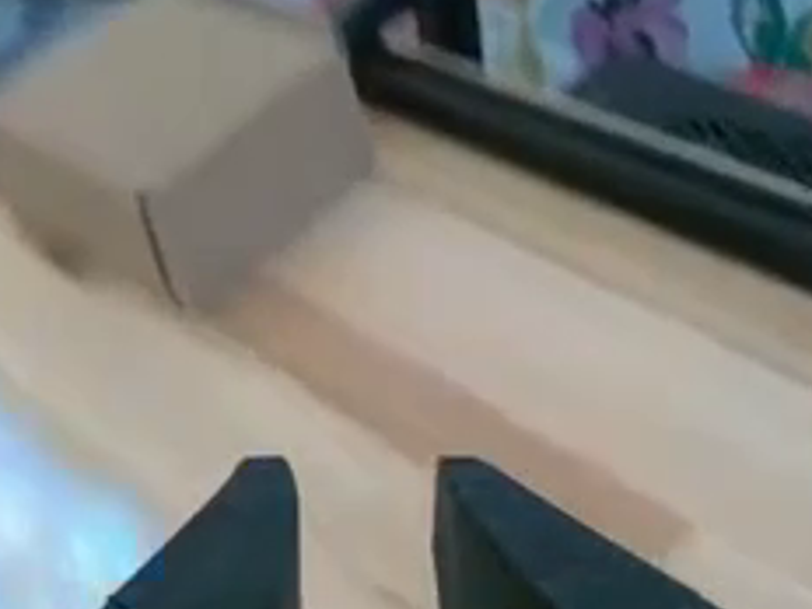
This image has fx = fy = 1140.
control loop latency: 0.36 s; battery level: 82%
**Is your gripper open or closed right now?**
Open

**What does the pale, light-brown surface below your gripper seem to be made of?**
Wood

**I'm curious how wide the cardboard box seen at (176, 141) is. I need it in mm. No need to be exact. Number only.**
142

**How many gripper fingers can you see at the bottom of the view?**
Two

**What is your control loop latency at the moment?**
0.36 s

